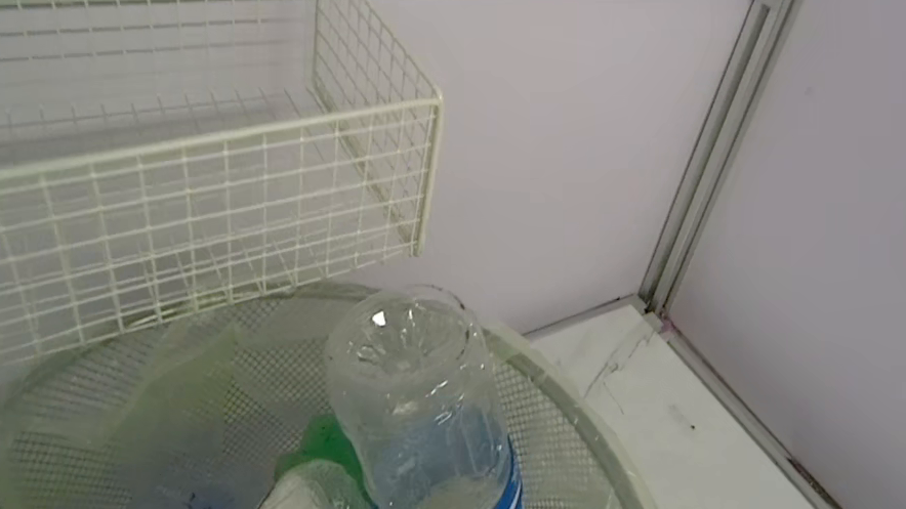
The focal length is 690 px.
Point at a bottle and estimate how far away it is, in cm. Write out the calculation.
Pixel: (410, 370)
Endpoints: (361, 463), (505, 426)
Size in the image = sqrt((505 - 361)**2 + (463 - 426)**2) = 149 px
Actual size ~ 6.1 cm
Distance = focal length * actual size / size in the image = 690 * 6.1 / 149 = 28.2 cm
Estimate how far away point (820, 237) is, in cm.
66.4
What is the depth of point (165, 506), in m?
0.299
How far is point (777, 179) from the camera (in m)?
0.694
